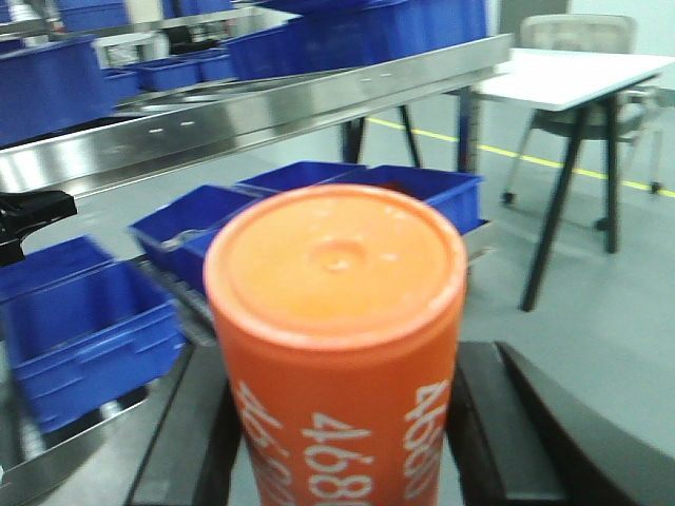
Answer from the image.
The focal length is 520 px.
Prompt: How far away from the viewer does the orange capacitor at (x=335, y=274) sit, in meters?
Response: approx. 0.08 meters

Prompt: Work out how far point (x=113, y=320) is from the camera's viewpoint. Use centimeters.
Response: approx. 148 centimeters

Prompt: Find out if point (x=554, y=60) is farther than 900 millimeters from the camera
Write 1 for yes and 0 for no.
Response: 1

